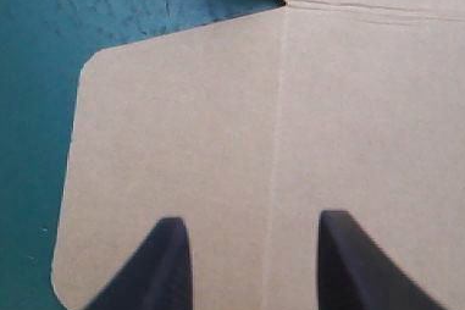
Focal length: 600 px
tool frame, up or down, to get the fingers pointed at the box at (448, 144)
down
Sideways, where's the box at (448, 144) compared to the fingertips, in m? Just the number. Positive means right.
0.096
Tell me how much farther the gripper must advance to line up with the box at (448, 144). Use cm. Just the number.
16.1
